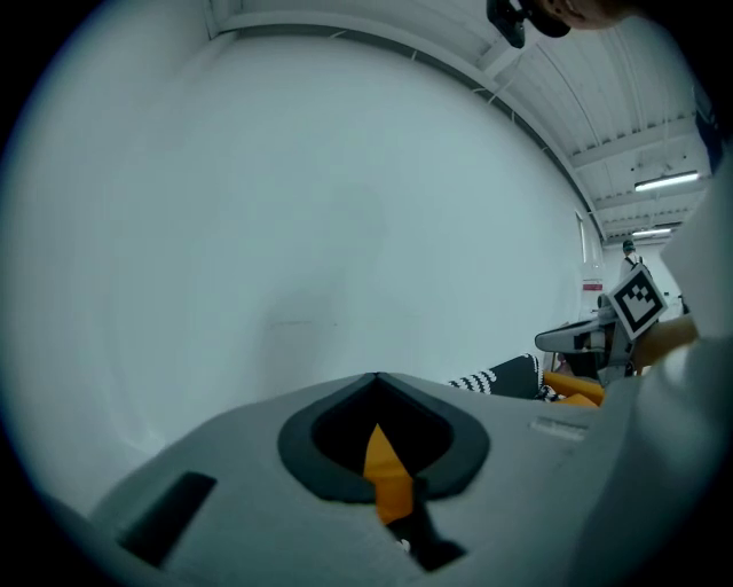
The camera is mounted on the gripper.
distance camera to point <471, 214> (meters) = 0.69
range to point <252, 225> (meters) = 0.45
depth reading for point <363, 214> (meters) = 0.55
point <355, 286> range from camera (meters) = 0.55
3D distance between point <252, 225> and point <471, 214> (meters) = 0.88
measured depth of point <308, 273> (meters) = 0.51
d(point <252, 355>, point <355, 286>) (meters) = 0.39
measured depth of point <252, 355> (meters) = 0.45
